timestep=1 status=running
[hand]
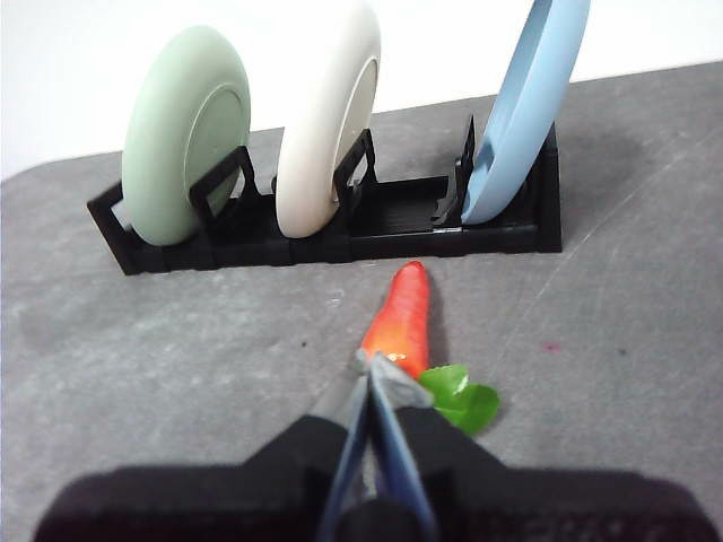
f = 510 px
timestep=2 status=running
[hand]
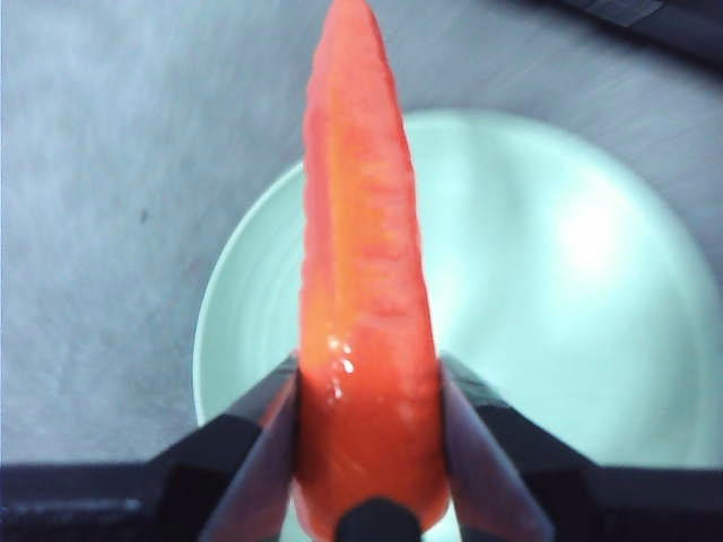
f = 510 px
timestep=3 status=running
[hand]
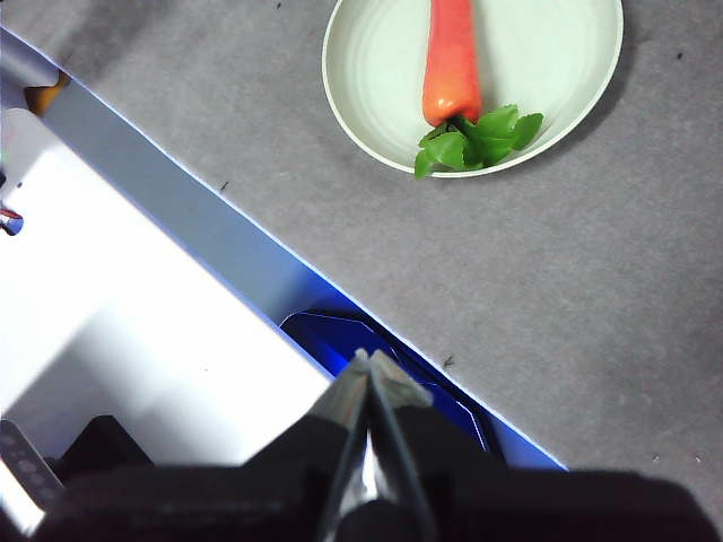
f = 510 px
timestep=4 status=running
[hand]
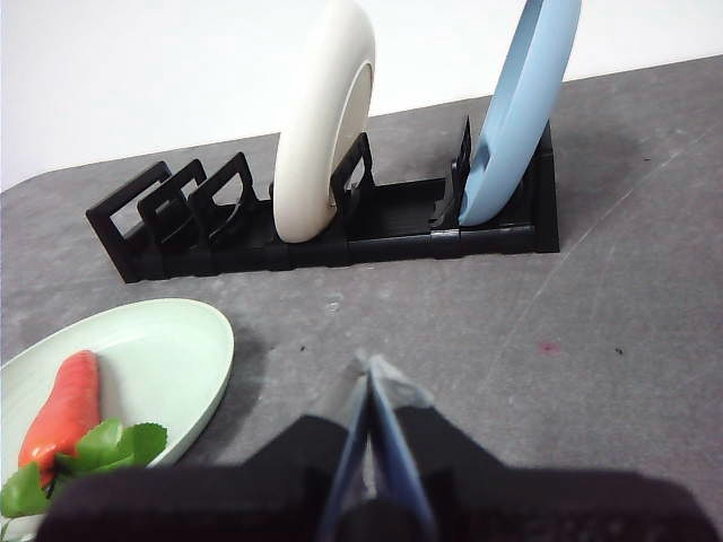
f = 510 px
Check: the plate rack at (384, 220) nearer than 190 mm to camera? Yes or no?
No
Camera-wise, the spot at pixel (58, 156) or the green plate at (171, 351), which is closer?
The green plate at (171, 351)
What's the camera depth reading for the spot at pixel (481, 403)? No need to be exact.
277 mm
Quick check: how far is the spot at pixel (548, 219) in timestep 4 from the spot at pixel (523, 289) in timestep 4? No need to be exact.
61 mm
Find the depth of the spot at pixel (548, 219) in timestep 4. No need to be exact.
373 mm
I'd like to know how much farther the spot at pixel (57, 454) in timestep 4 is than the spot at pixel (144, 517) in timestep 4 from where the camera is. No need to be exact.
217 mm
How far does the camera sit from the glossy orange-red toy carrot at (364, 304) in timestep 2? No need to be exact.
113 mm
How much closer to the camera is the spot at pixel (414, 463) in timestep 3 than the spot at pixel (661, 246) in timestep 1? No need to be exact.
276 mm
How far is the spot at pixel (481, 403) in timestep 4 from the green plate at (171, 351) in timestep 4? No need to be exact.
233 mm
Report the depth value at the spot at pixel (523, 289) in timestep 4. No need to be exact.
350 mm
